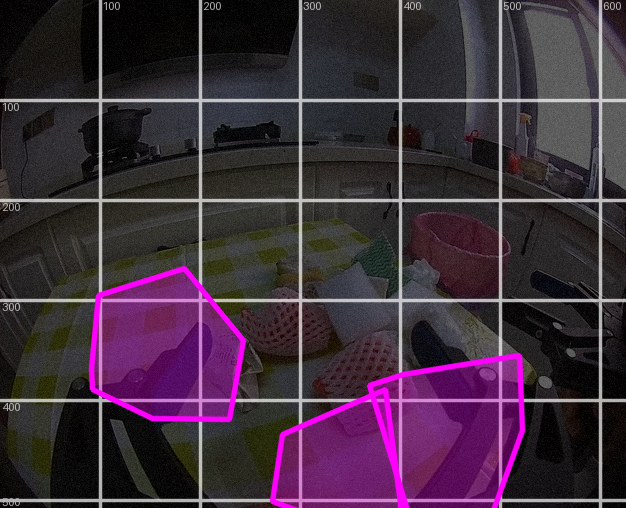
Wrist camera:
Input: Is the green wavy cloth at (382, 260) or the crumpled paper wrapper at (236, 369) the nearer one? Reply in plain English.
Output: Of the green wavy cloth at (382, 260) and the crumpled paper wrapper at (236, 369), nearest the camera position is the crumpled paper wrapper.
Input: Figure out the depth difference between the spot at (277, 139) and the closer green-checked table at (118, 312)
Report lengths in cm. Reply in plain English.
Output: The difference in camera distance, the spot at (277, 139) minus the green-checked table at (118, 312), is 40.2 centimetres.
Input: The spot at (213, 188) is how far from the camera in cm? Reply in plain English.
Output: Looking through the camera, the spot at (213, 188) is about 51.6 centimetres away.
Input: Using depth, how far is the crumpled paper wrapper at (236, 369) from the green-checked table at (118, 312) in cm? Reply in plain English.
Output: A straight line from the crumpled paper wrapper at (236, 369) to the green-checked table at (118, 312) would be 27.5 centimetres long.
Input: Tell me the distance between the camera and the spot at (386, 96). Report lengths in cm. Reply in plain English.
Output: In camera coordinates, the spot at (386, 96) has a depth of 116.6 centimetres.
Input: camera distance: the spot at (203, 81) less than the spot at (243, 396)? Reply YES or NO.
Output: NO
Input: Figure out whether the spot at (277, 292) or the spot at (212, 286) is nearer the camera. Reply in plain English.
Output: Comparing the spot at (212, 286) and the spot at (277, 292), the smaller distance from the camera belongs to the spot at (277, 292).
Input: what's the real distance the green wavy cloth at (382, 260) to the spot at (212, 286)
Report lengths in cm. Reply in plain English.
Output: The estimated distance from the spot at (212, 286) to the green wavy cloth at (382, 260) is 28.4 centimetres.
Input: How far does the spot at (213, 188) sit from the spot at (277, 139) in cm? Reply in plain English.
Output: From the spot at (277, 139) to the spot at (213, 188) it is 31.6 centimetres.
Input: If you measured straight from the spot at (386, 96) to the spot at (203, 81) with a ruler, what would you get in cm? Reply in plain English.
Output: From the spot at (386, 96) to the spot at (203, 81) it is 102.5 centimetres.
